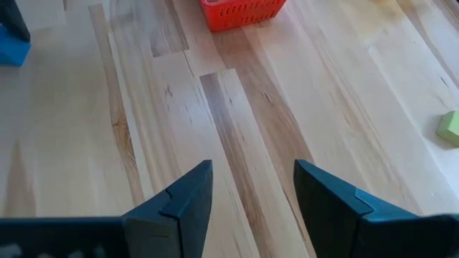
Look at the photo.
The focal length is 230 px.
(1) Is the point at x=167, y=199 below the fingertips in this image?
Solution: Yes.
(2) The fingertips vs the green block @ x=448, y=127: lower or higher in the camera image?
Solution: Lower.
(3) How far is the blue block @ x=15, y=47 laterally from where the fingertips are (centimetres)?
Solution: Left: 25.0 centimetres.
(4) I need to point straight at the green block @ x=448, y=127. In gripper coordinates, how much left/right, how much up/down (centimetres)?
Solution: Right: 23.3 centimetres; down: 3.5 centimetres.
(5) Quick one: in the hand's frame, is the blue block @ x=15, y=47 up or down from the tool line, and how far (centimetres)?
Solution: Up: 5.0 centimetres.
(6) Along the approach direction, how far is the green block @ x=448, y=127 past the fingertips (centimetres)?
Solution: 15.1 centimetres.
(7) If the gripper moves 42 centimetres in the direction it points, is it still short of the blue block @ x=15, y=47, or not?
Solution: No.
